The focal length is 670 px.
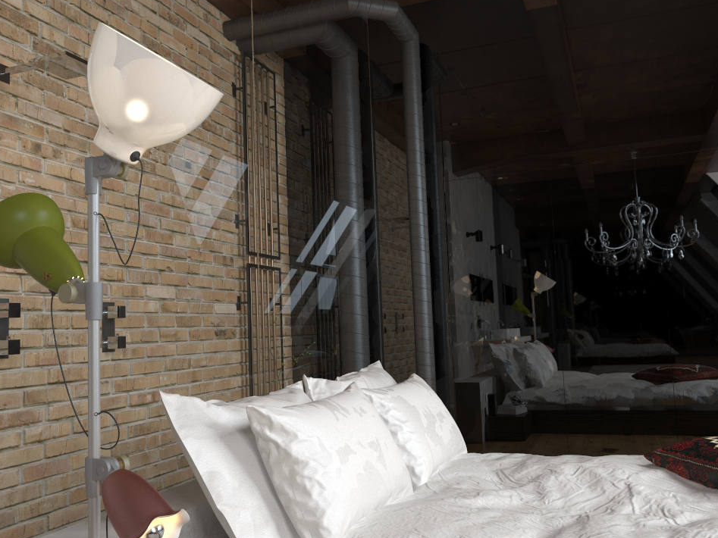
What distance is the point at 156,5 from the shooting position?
2.19 m

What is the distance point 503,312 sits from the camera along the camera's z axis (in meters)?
4.60

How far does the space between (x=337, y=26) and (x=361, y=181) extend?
0.85m

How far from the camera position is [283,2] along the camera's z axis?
3.07 metres

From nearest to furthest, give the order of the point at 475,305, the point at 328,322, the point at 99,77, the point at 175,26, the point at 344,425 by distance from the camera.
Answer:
the point at 99,77 → the point at 344,425 → the point at 175,26 → the point at 328,322 → the point at 475,305

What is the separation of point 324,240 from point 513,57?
7.58ft

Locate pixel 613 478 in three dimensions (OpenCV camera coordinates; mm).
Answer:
(888, 731, 2330)

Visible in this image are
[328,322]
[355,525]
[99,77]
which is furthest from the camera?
[328,322]

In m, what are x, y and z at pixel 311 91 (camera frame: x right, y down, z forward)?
(-0.23, -0.87, 3.29)

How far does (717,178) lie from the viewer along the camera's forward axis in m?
4.17

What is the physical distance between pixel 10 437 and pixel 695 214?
4005mm

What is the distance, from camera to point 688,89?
4269 millimetres

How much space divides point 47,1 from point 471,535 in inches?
69.8

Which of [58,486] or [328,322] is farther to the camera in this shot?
[328,322]

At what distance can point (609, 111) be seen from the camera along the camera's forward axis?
444 centimetres

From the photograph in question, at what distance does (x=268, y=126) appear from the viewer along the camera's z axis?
284 cm

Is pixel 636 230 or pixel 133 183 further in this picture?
pixel 636 230

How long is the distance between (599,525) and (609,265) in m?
2.84

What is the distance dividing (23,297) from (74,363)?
0.23 meters

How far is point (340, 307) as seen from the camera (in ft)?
11.3

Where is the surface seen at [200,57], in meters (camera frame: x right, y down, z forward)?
(-0.56, -0.75, 2.41)

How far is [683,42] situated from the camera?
4.30m

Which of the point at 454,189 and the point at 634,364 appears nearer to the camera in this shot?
the point at 634,364
